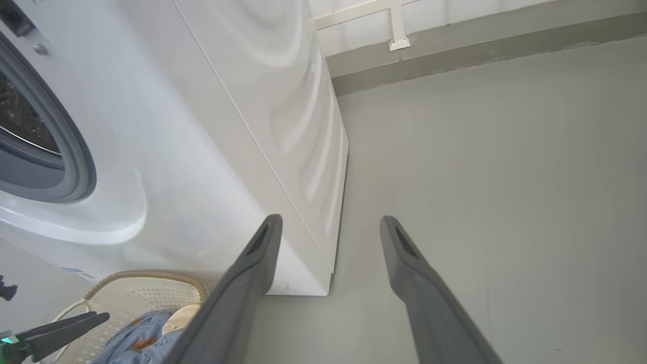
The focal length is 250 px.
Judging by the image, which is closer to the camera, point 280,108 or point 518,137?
point 280,108

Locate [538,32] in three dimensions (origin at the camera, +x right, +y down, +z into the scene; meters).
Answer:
(0.502, -0.346, 0.556)

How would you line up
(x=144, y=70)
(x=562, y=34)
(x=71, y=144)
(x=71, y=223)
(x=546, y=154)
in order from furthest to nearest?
(x=562, y=34) > (x=546, y=154) > (x=71, y=223) > (x=71, y=144) > (x=144, y=70)

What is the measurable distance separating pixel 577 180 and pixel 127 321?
73.7 cm

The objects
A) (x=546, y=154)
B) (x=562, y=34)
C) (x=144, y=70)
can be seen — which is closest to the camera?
(x=144, y=70)

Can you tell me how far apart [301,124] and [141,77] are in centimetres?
19.4

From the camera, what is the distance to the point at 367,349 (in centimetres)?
31.0

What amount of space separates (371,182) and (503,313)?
0.279m

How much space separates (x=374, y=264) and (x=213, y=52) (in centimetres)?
34.0

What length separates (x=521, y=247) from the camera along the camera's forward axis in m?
0.327

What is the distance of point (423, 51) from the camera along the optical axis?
63.9 centimetres

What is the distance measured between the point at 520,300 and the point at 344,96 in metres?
0.605

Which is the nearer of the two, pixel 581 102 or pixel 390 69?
pixel 581 102

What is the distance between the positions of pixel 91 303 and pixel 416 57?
812 millimetres

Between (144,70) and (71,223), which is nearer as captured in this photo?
(144,70)

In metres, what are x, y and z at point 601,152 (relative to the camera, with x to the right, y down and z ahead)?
(0.442, -0.043, 0.373)

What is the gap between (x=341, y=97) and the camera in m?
0.719

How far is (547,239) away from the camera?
1.056 feet

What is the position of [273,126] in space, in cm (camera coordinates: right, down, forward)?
(-4.9, -5.3, 24.5)

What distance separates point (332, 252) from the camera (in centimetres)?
38.2

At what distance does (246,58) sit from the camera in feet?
0.687

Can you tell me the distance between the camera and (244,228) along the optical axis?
23.3cm

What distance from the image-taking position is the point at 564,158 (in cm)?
38.9
